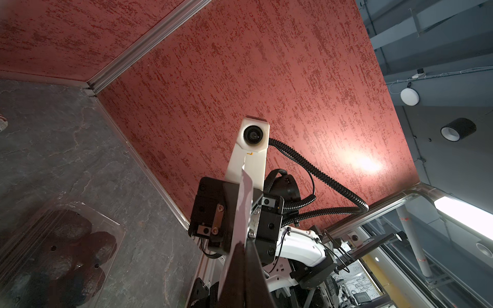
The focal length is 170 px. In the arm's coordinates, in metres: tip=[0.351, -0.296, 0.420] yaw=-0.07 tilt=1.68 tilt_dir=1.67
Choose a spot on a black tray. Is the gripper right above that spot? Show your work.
Black tray: at (61, 251)
Where the gripper would land: below the image
Gap right in the image ≈ -0.040 m
Gap up in the image ≈ 0.156 m
Image right, in the arm's axes = (cos(yaw), sin(yaw)) = (cos(-0.07), sin(-0.07)) = (0.998, -0.070)
Image up, in the arm's axes = (-sin(yaw), cos(yaw)) = (0.070, 0.998)
Move = gap right · image right + gap up · image up = -0.040 · (0.998, -0.070) + 0.156 · (0.070, 0.998) = (-0.029, 0.158) m
Goal = tip + move = (0.351, -0.296) + (-0.029, 0.158) = (0.322, -0.138) m
Length of the move = √((-0.029)² + 0.158²) = 0.161 m
Lined up (within 0.02 m)? 0.161 ≥ 0.02, so no
